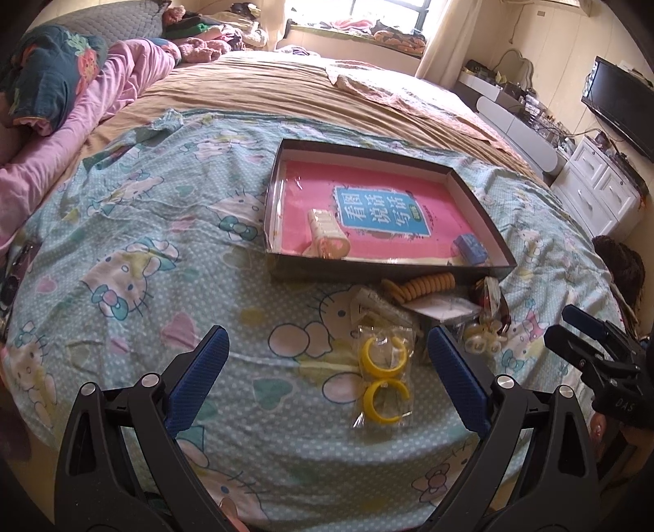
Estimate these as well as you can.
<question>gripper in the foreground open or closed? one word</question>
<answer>open</answer>
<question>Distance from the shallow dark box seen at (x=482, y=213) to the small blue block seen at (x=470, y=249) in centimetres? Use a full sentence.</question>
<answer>The distance from the small blue block seen at (x=470, y=249) to the shallow dark box seen at (x=482, y=213) is 9.7 centimetres.</answer>
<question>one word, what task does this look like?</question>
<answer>sorting</answer>
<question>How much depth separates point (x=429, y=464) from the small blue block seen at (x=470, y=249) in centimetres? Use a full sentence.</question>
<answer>From the viewpoint, the small blue block seen at (x=470, y=249) is farther than point (x=429, y=464) by approximately 13.3 centimetres.</answer>
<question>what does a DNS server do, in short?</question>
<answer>turns domain names into IP addresses</answer>
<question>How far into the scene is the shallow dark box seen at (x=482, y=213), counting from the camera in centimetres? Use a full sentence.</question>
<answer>Measured from the camera, the shallow dark box seen at (x=482, y=213) is 32.4 centimetres away.</answer>
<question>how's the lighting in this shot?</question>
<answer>bright indoor daylight</answer>
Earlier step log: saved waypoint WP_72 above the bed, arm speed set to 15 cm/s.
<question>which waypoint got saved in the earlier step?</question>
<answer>WP_72</answer>
